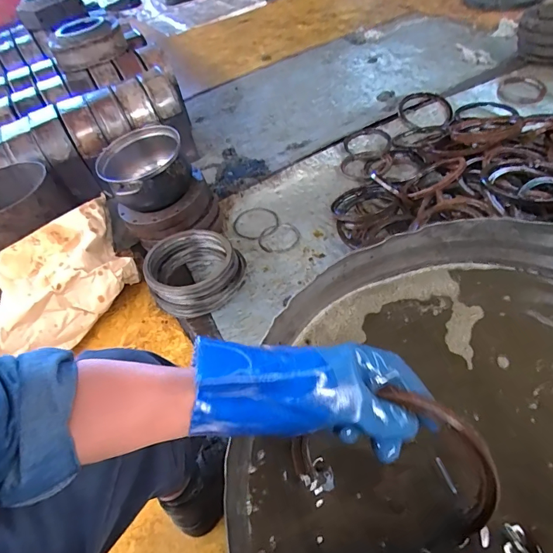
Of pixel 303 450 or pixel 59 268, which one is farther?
pixel 59 268

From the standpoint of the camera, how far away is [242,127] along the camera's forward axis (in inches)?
60.11

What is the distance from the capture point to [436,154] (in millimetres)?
1186

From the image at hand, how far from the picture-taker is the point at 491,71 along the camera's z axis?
1652 mm

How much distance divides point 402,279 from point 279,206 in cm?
63.6

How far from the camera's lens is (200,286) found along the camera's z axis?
87.2 centimetres

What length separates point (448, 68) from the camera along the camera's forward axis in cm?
168.3

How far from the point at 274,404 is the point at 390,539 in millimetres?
209

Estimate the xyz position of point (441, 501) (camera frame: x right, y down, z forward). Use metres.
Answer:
(0.170, 0.232, 0.413)

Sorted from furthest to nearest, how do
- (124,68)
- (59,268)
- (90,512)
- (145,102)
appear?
(124,68) > (145,102) > (59,268) > (90,512)

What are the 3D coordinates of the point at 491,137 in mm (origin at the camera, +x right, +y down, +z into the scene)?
(596, -384, 1105)

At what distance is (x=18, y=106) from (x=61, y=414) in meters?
1.579

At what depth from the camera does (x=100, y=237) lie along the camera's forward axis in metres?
1.045

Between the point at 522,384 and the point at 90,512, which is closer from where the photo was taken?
the point at 90,512

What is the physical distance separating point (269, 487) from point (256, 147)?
1.203m

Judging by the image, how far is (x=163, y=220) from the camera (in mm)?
969

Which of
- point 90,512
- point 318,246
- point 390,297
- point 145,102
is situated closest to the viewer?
point 90,512

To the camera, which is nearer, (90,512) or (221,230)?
(90,512)

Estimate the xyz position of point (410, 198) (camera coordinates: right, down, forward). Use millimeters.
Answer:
(344, -200, 1025)

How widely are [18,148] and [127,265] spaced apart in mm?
595

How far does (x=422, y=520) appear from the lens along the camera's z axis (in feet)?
1.329

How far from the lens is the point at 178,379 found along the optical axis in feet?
1.112

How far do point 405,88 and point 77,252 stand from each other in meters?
1.403
